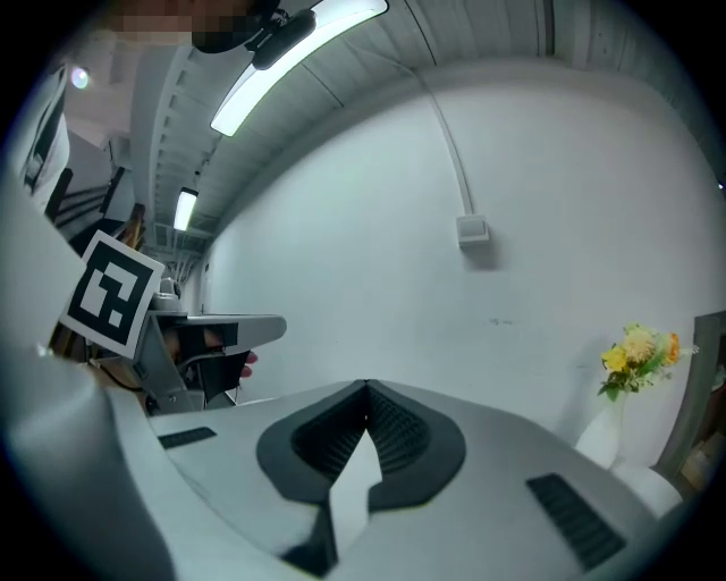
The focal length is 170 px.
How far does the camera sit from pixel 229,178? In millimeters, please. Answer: 1474 mm.
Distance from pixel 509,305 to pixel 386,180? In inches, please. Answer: 25.4 in.
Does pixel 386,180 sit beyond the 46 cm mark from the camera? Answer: Yep.
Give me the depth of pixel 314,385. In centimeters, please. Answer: 74.8 cm.
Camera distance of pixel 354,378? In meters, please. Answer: 0.640 m.
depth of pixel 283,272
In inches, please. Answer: 37.1 in.
